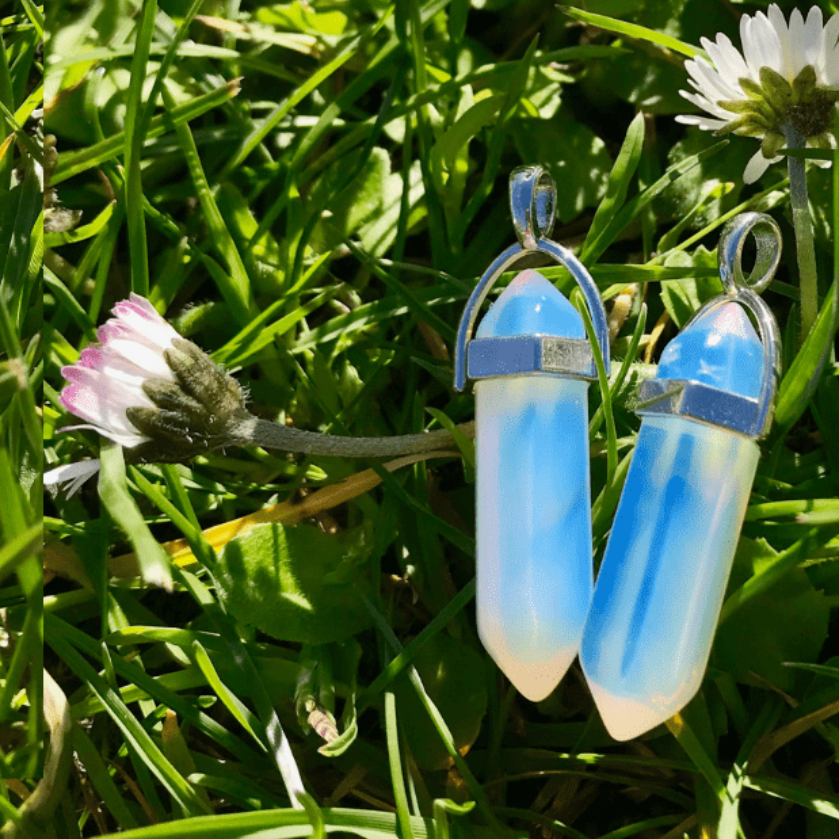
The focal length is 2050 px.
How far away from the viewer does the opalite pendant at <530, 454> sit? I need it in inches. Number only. 6.0
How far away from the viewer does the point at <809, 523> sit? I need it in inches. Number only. 6.3
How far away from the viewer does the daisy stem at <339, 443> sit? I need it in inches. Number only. 6.4
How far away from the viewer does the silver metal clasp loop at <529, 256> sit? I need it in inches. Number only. 6.5
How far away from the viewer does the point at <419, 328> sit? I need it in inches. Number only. 7.1
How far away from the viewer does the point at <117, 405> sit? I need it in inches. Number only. 6.1
